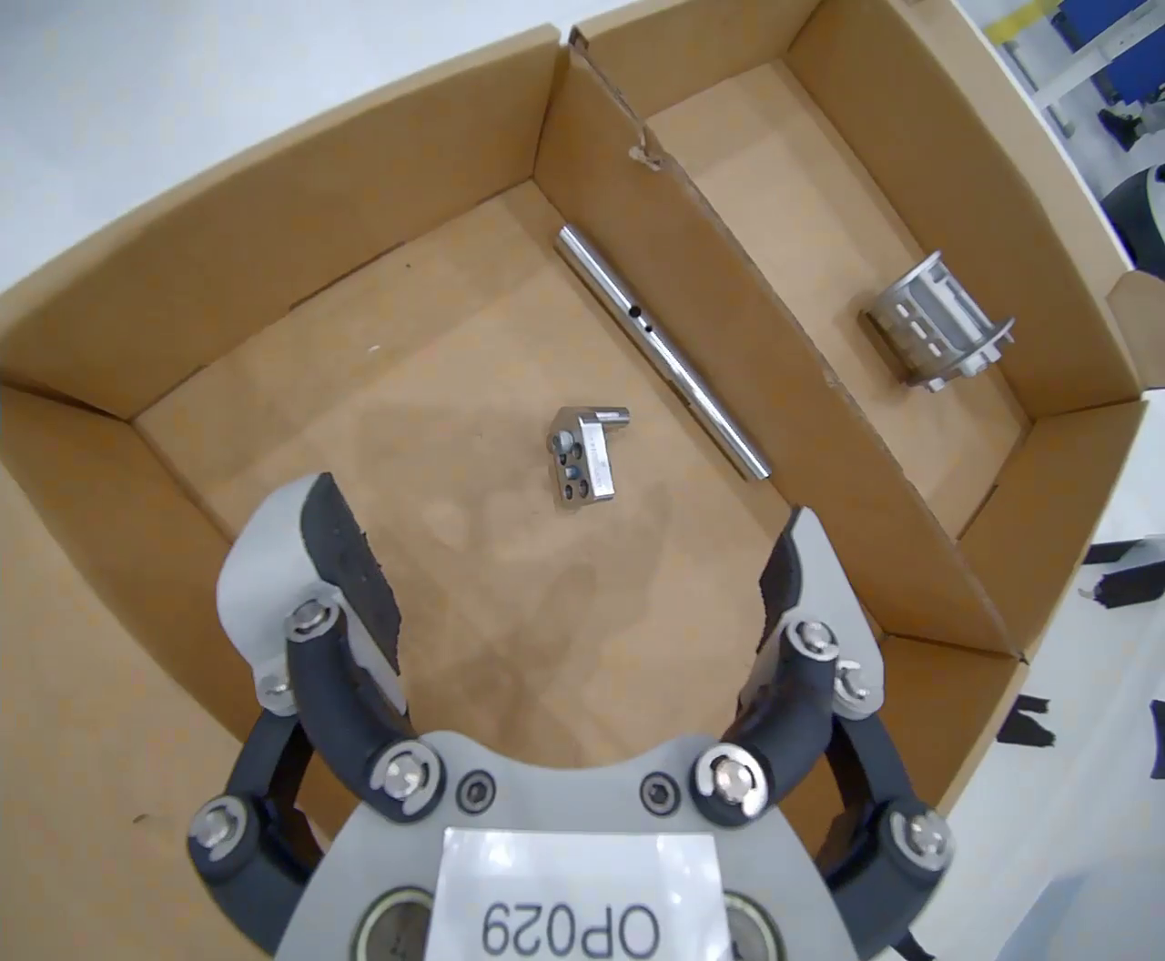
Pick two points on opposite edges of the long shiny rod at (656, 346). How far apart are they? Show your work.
Real span ≈ 15.1 cm
Opposite edges: (560, 229), (765, 479)
Span in pixels = √((765 − 560)² + (479 − 229)²) = 323 px
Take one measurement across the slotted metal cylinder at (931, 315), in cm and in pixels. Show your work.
Real span ≈ 6.4 cm
Opposite edges: (901, 277), (976, 374)
Span in pixels = √((976 − 901)² + (374 − 277)²) = 123 px
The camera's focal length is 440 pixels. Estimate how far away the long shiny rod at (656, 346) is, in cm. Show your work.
Depth = focal length × real span ÷ span in pixels = 440 × 15.1 ÷ 323 = 20.6 cm
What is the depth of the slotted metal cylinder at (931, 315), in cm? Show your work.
Depth = focal length × real span ÷ span in pixels = 440 × 6.4 ÷ 123 = 22.9 cm
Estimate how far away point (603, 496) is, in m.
0.174
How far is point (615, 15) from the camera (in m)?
0.154
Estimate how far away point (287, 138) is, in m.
0.117
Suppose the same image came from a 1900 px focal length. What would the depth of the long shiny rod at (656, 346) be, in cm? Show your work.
Depth = focal length × real span ÷ span in pixels = 1900 × 15.1 ÷ 323 = 88.8 cm
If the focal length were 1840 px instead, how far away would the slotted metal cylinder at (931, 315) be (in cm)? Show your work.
Depth = focal length × real span ÷ span in pixels = 1840 × 6.4 ÷ 123 = 95.7 cm
